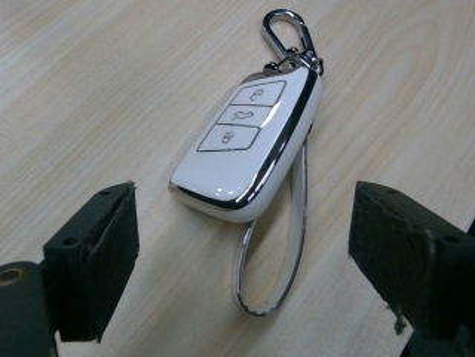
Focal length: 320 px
- Scanning the photo from left to right, which object comes up first: the key fob or the silver carabiner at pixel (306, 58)?
= the key fob
- From the camera's view, the key fob is on which side of the silver carabiner: right or left?
= left
